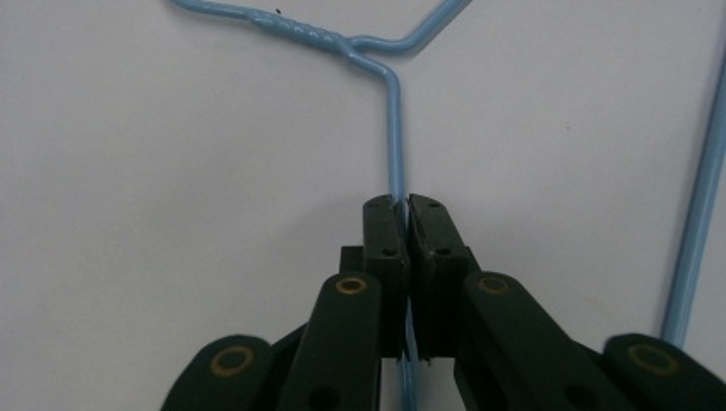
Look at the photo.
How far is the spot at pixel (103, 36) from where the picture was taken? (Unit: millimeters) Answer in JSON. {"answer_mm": 130}
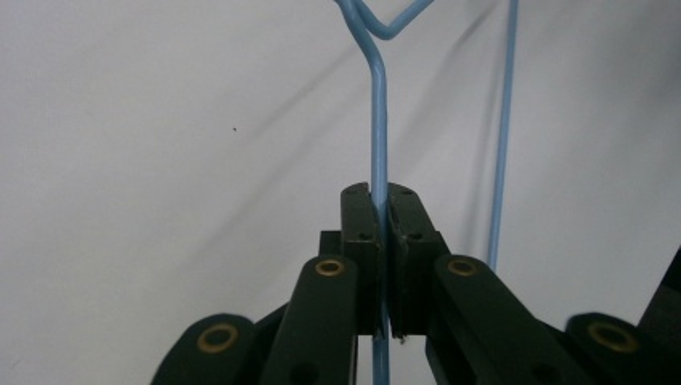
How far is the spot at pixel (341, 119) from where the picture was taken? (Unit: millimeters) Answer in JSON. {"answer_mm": 190}
